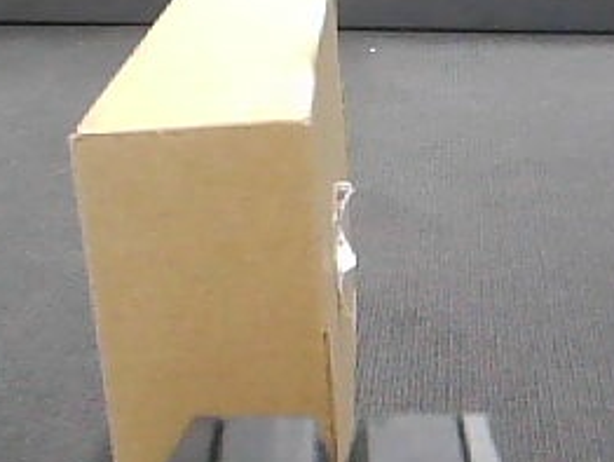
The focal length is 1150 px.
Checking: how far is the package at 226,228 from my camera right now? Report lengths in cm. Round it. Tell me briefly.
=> About 26 cm from the camera.
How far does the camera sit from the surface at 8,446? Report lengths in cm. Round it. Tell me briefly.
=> About 41 cm.
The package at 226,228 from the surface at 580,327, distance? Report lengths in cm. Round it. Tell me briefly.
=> approx 26 cm
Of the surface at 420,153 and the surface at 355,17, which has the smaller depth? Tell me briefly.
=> The surface at 420,153 is nearer the lens.
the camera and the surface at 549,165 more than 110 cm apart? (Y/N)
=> N
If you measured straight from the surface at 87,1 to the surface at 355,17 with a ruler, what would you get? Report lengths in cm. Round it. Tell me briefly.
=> approx 23 cm
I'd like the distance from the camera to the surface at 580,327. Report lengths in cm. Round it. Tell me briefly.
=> Estimated at 48 cm.
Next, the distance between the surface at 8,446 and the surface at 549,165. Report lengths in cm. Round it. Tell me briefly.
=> My estimate is 37 cm.
